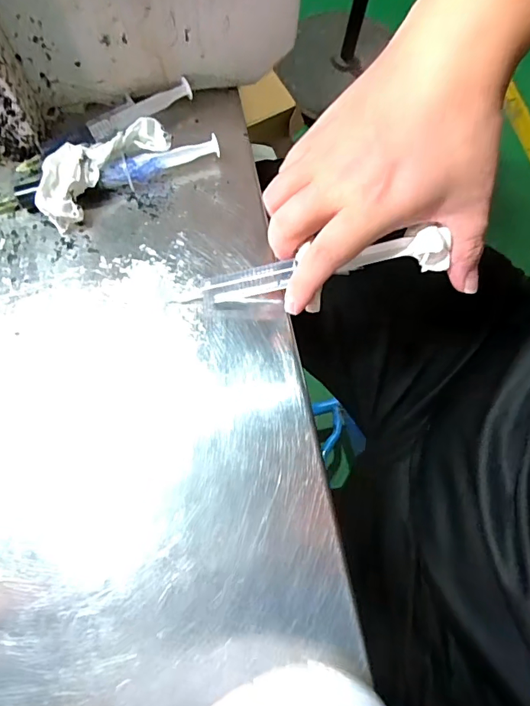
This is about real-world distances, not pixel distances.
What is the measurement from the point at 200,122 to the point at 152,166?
0.218 ft

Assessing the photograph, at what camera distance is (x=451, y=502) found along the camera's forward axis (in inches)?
12.57

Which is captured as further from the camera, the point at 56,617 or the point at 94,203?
the point at 94,203

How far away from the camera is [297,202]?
0.248 metres

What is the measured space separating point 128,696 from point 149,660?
19 mm

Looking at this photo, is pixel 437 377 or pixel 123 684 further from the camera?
pixel 437 377

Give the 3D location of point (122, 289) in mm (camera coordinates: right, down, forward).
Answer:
(-100, -45, 309)

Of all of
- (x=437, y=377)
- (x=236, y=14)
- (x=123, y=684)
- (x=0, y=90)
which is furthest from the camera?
(x=437, y=377)

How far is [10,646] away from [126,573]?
0.070 meters

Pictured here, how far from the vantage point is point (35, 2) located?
0.270 metres

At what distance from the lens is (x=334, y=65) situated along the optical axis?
1332mm

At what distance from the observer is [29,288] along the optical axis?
306 millimetres

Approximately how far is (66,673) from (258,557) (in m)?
0.120

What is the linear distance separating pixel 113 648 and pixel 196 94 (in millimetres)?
387

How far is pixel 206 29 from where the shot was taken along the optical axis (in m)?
0.311

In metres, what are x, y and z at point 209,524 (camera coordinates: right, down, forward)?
(-0.034, 0.104, 0.270)

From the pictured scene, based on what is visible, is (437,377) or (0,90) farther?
(437,377)

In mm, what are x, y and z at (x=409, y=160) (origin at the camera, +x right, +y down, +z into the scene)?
(70, -94, 223)

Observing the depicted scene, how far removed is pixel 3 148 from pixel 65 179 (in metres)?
0.067

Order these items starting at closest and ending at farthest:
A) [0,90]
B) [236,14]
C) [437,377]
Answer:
[0,90] < [236,14] < [437,377]

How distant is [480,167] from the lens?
22.8cm

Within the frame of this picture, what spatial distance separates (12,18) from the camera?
10.90 inches

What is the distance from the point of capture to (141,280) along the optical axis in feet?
1.016
